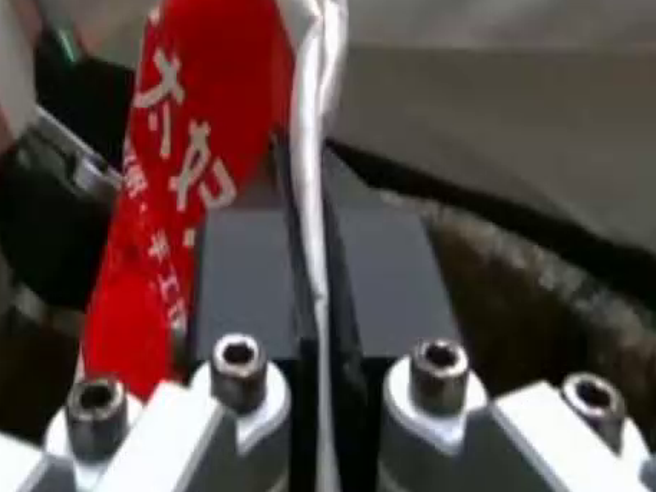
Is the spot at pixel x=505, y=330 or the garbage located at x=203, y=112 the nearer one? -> the garbage located at x=203, y=112
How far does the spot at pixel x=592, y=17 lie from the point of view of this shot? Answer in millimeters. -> ~290 millimeters
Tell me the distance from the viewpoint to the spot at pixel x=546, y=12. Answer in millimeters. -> ~297 millimeters
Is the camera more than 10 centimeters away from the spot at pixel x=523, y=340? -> yes
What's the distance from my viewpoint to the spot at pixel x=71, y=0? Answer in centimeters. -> ~19.4 centimeters
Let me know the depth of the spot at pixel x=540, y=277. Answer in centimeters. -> ~24.2 centimeters
